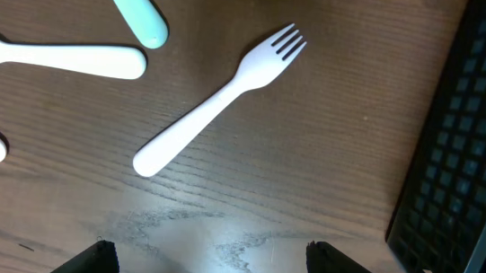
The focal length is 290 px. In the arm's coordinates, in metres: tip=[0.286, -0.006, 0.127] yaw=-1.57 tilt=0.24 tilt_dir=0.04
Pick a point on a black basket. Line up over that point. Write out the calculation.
Black basket: at (441, 230)
Going straight down, the gripper lands at: (210, 159)
Error right in the picture ≈ 0.148 m
Error up in the picture ≈ -0.032 m
Picture right, in the arm's axes = (cos(yaw), sin(yaw)) = (cos(-1.57), sin(-1.57)) = (0.001, -1.000)
Picture up, in the arm's axes = (-sin(yaw), cos(yaw)) = (1.000, 0.001)
Move = error right · picture right + error up · picture up = 0.148 · (0.001, -1.000) + (-0.032) · (1.000, 0.001) = (-0.032, -0.148) m
Target = tip + move = (0.286, -0.006) + (-0.032, -0.148) = (0.254, -0.154) m
Distance to move = √((-0.032)² + (-0.148)²) = 0.151 m
Lined up before moving (within 0.02 m)? 0.151 ≥ 0.02, so no
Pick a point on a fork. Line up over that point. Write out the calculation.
Fork: at (271, 56)
Going straight down, the gripper lands at: (210, 159)
Error right in the picture ≈ 0.043 m
Error up in the picture ≈ 0.077 m
Picture right, in the arm's axes = (cos(yaw), sin(yaw)) = (cos(-1.57), sin(-1.57)) = (0.001, -1.000)
Picture up, in the arm's axes = (-sin(yaw), cos(yaw)) = (1.000, 0.001)
Move = error right · picture right + error up · picture up = 0.043 · (0.001, -1.000) + 0.077 · (1.000, 0.001) = (0.077, -0.043) m
Target = tip + move = (0.286, -0.006) + (0.077, -0.043) = (0.363, -0.049) m
Distance to move = √(0.077² + (-0.043)²) = 0.088 m
Lined up before moving (within 0.02 m)? 0.088 ≥ 0.02, so no
